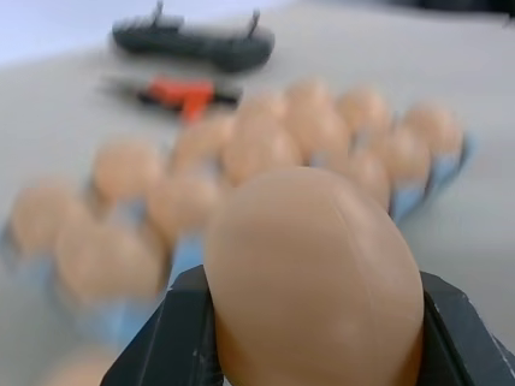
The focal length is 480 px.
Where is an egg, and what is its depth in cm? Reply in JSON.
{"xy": [312, 269], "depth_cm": 7.2}
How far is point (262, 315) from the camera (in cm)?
7.4
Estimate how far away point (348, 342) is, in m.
0.070
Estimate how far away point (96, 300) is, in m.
0.181
